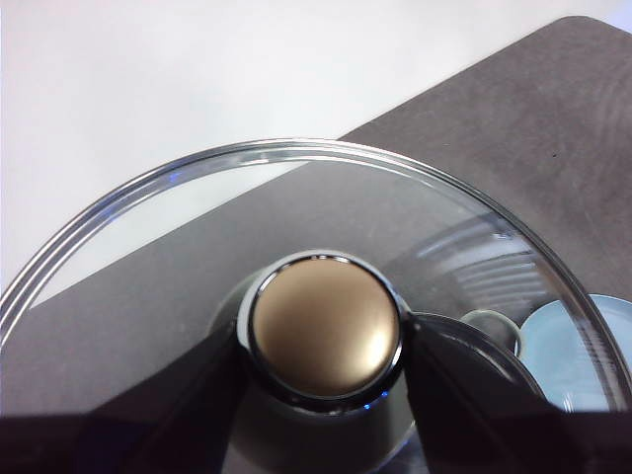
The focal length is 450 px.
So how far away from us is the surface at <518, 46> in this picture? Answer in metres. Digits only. 0.94
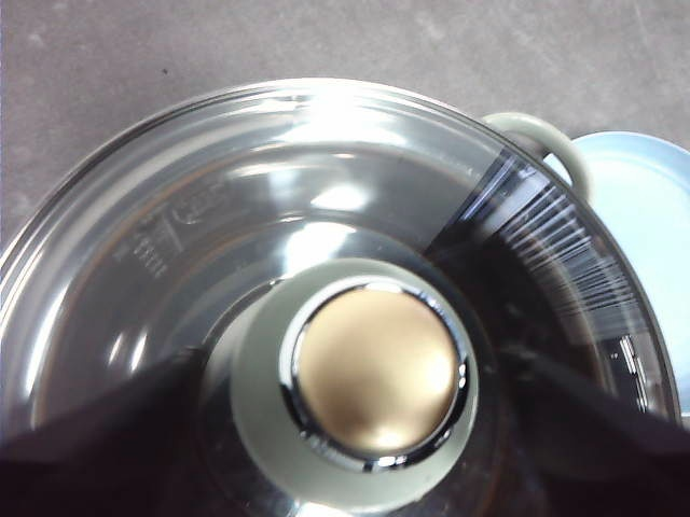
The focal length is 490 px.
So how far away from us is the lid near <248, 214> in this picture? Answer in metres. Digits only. 0.20
